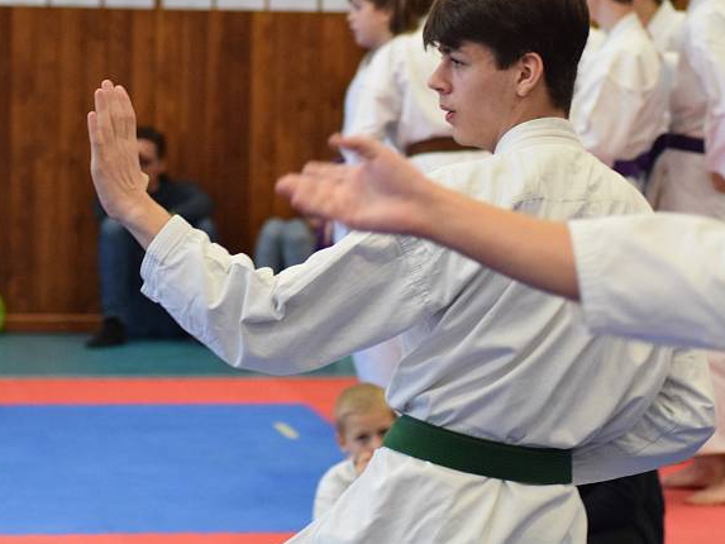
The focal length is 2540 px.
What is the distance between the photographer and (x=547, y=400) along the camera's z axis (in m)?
3.84

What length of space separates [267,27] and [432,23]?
11.2 meters

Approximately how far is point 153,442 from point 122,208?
6375 millimetres

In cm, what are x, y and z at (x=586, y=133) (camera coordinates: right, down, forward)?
(81, -50, 912)

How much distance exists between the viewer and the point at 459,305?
150 inches

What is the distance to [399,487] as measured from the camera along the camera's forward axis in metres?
3.83

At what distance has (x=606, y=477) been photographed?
4.14 meters

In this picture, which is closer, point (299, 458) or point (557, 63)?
point (557, 63)

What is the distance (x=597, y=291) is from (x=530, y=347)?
1.01m

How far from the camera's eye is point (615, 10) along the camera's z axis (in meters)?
9.32

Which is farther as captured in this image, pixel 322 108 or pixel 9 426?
pixel 322 108

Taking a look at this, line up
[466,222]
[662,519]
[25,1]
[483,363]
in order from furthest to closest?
[25,1]
[662,519]
[483,363]
[466,222]

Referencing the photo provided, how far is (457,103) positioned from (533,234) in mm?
1370

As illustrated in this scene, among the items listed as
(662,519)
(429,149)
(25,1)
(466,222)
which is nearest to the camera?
(466,222)

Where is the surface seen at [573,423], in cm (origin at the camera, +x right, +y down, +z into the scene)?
(33, 23, 391)

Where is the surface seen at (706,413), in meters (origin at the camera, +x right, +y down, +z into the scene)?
(0.57, 0.24, 4.22)

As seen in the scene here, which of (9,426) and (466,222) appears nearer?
(466,222)

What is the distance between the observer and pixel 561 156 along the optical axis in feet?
13.3

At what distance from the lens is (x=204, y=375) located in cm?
1299

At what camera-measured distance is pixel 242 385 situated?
12583mm

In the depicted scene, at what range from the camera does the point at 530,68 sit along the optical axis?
13.5 ft

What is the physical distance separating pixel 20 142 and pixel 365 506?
11.5 m

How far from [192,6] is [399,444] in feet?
37.6
